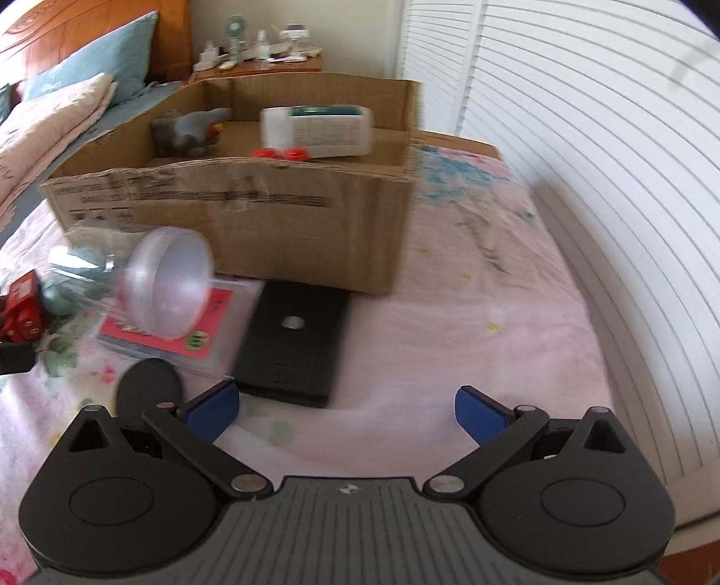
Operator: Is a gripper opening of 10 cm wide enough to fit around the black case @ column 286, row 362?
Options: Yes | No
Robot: Yes
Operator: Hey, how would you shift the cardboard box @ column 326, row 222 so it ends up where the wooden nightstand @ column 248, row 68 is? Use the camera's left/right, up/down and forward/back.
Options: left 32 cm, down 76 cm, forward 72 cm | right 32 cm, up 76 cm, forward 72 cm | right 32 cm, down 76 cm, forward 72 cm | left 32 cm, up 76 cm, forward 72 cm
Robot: left 32 cm, up 76 cm, forward 72 cm
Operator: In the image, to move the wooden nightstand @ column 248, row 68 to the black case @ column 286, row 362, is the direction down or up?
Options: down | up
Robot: down
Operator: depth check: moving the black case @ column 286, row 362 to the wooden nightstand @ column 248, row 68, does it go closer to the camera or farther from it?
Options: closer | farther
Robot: farther
